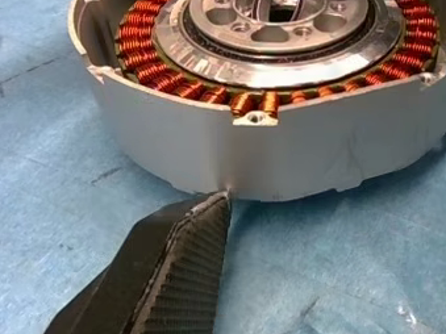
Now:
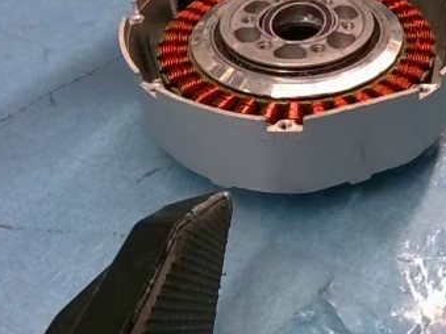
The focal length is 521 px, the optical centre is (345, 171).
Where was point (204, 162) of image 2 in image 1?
[166, 160]
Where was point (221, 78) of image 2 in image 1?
[187, 64]
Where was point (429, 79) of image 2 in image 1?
[432, 68]
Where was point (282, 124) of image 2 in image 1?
[252, 116]
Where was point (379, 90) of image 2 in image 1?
[372, 79]
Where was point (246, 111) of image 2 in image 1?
[213, 100]
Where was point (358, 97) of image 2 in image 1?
[347, 88]
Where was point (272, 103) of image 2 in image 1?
[246, 93]
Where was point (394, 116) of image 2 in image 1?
[389, 109]
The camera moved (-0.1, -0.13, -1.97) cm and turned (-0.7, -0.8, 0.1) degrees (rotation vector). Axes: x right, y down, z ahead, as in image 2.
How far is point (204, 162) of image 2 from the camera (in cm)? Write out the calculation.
Same point in image 1: (166, 160)
Lens distortion: small
Corrected for the turn = (166, 160) rotated by (0.7, 0.8, -0.1) degrees = (174, 154)
Disparity in x = 174 - 204 = -30 px
Pixels from centre = 174 - 345 = -171 px
Depth = (focal length * move right - pixels from centre * move ahead) / disparity = (521 * (-0.1) - (-171) * (-1.97)) / (-30) = (-52.1 - 336.87) / (-30) = -388.97 / (-30) = 13.0 cm
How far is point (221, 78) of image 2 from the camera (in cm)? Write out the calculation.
Same point in image 1: (187, 64)
Lens distortion: small
Corrected for the turn = (187, 64) rotated by (0.7, 0.8, -0.1) degrees = (194, 58)
Disparity in x = 194 - 221 = -27 px
Pixels from centre = 194 - 345 = -151 px
Depth = (focal length * move right - pixels from centre * move ahead) / disparity = (521 * (-0.1) - (-151) * (-1.97)) / (-27) = (-52.1 - 297.47) / (-27) = -349.57 / (-27) = 12.9 cm
